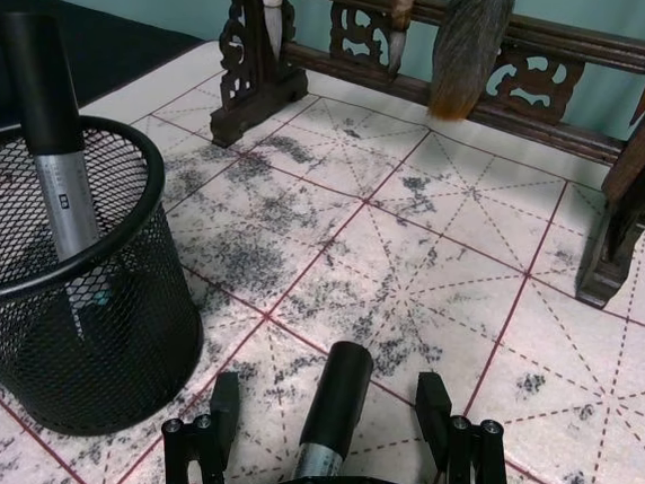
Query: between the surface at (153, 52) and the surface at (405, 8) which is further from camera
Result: The surface at (153, 52).
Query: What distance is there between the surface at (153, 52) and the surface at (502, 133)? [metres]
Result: 0.336 m.
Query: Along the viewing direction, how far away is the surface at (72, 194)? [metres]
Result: 0.160 m.
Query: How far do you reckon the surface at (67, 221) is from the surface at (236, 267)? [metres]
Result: 0.097 m.
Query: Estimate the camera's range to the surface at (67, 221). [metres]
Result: 0.162 m.
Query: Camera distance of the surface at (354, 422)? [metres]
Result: 0.177 m.
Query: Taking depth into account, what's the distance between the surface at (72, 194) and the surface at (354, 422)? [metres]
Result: 0.139 m.
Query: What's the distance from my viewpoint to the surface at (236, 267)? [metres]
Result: 0.243 m.
